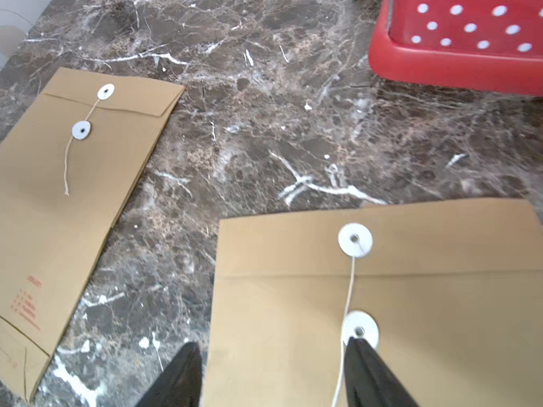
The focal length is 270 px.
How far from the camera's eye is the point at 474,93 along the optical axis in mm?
226

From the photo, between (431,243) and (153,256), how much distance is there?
9.49 inches

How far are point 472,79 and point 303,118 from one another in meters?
0.138

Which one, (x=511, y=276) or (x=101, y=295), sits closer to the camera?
(x=511, y=276)

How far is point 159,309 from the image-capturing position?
0.798 feet

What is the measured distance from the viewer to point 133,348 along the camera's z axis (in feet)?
0.781

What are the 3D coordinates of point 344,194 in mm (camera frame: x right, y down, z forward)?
(63, -8, 230)

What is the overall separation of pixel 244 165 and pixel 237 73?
0.115 m

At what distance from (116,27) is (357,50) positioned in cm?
37.2

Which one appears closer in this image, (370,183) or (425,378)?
(425,378)

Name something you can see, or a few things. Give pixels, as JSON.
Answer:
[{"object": "loose white string", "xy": [350, 287]}]

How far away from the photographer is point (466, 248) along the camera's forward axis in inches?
7.30

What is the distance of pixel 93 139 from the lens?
0.341 meters

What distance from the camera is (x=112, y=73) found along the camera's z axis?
0.380 metres

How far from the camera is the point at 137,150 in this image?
0.312 metres

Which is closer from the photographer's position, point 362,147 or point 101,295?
point 362,147

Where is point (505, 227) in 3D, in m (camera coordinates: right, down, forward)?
(0.159, 0.015, 0.182)

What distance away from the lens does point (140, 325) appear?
243mm
